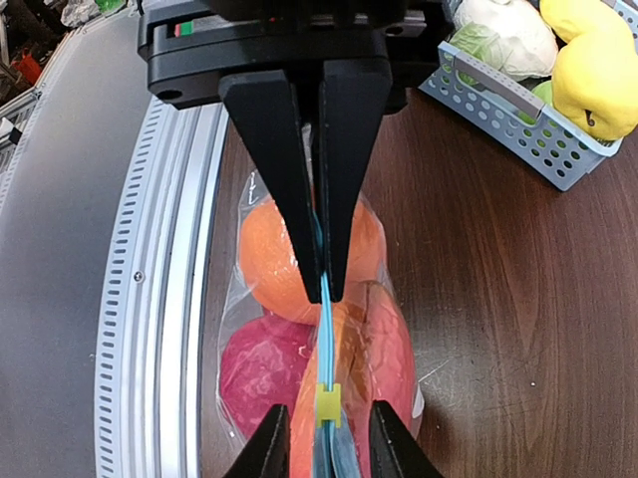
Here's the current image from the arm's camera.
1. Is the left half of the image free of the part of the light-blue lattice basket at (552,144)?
yes
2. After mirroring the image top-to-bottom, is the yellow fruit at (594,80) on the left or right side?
right
